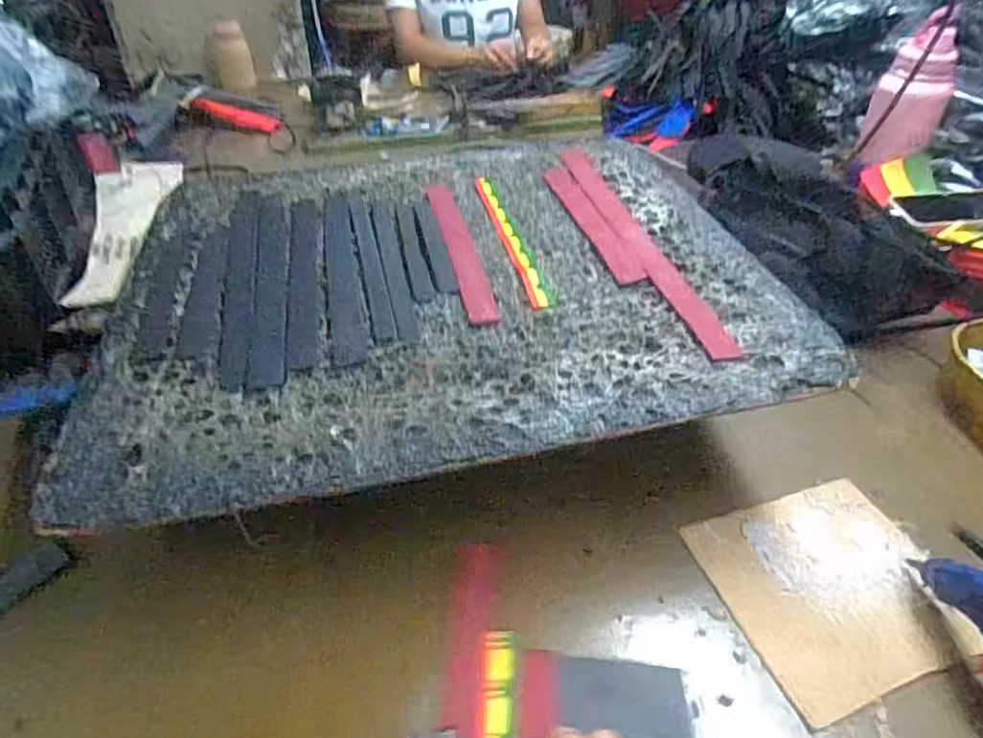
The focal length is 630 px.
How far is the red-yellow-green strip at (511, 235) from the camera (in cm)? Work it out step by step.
Endpoints: (481, 176), (545, 309)
Actual span: about 14.5 cm
Span in pixels = sqrt((545 - 481)^2 + (309 - 176)^2) = 148 px
Depth = focal length * actual span / span in pixels = 630 * 14.5 / 148 = 61.7 cm
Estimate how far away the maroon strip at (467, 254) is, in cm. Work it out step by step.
Endpoints: (438, 183), (486, 325)
Actual span: about 14.4 cm
Span in pixels = sqrt((486 - 438)^2 + (325 - 183)^2) = 150 px
Depth = focal length * actual span / span in pixels = 630 * 14.4 / 150 = 60.5 cm
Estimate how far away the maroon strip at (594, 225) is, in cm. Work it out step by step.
Endpoints: (554, 167), (635, 283)
Actual span: about 14.1 cm
Span in pixels = sqrt((635 - 554)^2 + (283 - 167)^2) = 141 px
Depth = focal length * actual span / span in pixels = 630 * 14.1 / 141 = 63.0 cm
